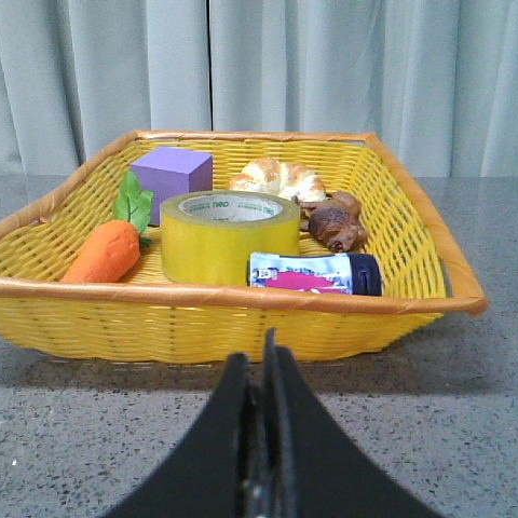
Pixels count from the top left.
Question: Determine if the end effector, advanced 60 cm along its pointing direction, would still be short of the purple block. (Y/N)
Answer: N.

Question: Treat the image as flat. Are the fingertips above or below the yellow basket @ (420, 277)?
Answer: Below.

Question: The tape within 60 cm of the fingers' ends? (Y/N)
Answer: Y.

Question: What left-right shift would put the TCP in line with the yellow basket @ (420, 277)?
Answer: Right: 9.6 cm.

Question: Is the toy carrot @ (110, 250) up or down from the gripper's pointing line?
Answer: Down.

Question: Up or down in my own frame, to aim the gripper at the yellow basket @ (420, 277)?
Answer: Down.

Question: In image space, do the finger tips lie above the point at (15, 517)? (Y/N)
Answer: Y.

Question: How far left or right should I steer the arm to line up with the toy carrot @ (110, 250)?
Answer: Left: 10.7 cm.

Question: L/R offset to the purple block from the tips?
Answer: Left: 7.8 cm.

